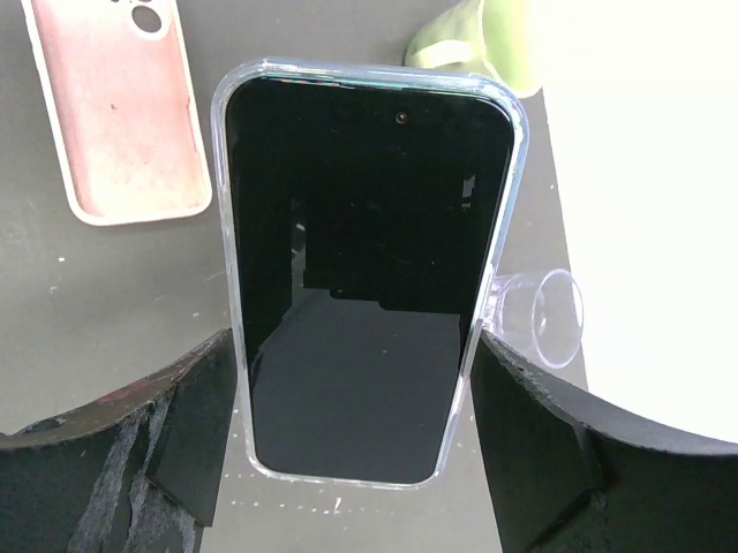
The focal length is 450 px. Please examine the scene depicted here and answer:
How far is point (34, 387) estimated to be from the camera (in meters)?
0.23

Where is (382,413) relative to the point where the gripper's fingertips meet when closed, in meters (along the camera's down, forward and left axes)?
(0.025, 0.006, -0.008)

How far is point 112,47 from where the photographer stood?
25.3cm

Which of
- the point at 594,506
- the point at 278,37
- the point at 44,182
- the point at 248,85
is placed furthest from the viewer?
the point at 278,37

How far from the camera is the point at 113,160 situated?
0.25 metres

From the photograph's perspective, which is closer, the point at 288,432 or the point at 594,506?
the point at 594,506

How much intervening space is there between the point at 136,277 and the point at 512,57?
0.34m

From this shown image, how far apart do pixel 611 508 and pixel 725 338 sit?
0.56 meters

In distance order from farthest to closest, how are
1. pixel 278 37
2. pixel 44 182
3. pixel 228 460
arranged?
pixel 278 37 → pixel 228 460 → pixel 44 182

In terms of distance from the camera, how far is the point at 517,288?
385 millimetres

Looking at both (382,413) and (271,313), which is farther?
(382,413)

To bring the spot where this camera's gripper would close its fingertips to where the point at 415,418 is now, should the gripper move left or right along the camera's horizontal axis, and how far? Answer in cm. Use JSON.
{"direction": "right", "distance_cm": 2.0}

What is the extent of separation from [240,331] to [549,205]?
1.591 feet

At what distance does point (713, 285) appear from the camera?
0.48 metres

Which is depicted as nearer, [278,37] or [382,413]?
[382,413]

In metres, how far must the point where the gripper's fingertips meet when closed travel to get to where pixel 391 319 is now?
0.02

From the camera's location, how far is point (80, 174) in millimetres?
242

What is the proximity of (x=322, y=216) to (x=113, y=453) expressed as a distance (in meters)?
0.07

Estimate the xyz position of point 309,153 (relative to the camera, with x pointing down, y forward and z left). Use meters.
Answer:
(-0.031, 0.110, 0.014)

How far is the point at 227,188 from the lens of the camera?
11.5 cm

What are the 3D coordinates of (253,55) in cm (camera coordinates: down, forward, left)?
(-15.4, 30.8, 7.9)

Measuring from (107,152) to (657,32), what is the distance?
1.716 feet

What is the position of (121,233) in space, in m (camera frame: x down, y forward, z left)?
(-0.027, 0.258, 0.142)

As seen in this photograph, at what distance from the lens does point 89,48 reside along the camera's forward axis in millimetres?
246

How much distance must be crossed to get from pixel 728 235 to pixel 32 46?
597 mm

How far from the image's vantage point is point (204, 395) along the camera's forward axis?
4.24 inches

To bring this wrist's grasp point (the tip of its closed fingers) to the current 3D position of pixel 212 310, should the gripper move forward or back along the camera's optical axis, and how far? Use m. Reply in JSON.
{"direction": "forward", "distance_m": 0.142}
